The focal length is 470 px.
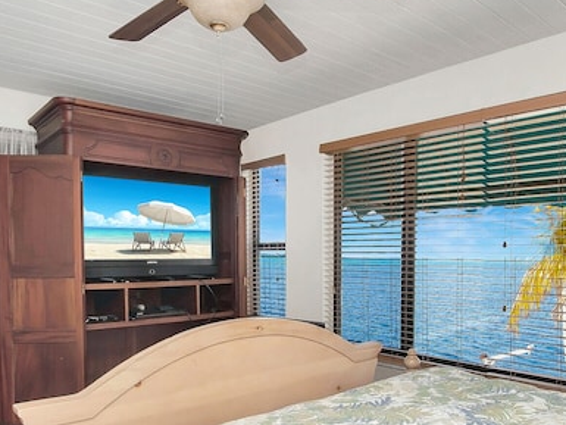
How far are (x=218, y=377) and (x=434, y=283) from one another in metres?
1.54

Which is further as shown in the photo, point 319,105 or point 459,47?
point 319,105

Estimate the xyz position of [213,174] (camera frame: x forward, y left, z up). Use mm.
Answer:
(3677, 515, 283)

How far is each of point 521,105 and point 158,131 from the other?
230cm

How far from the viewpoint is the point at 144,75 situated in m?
2.98

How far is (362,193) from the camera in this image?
3176 millimetres

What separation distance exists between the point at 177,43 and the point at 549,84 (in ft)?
6.11

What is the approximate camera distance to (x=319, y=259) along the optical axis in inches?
135

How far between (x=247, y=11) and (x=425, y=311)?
6.70ft

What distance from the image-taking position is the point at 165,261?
3.56 m

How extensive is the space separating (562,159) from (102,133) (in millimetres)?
2691

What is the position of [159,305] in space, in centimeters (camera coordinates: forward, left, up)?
(357, 91, -70)

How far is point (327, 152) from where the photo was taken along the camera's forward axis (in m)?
3.39

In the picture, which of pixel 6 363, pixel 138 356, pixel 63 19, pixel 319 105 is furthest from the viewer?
pixel 319 105

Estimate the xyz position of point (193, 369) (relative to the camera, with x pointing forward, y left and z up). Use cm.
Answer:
(167, 31, -56)

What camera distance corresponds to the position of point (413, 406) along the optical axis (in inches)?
60.5

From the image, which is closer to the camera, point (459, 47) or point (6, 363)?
point (459, 47)

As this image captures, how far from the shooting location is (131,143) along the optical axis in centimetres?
329

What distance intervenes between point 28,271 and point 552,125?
3033mm

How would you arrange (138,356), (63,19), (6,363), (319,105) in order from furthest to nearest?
(319,105), (6,363), (63,19), (138,356)

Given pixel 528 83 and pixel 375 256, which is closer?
pixel 528 83

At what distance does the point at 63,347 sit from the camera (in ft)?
9.62

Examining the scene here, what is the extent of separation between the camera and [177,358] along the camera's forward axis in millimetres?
1639
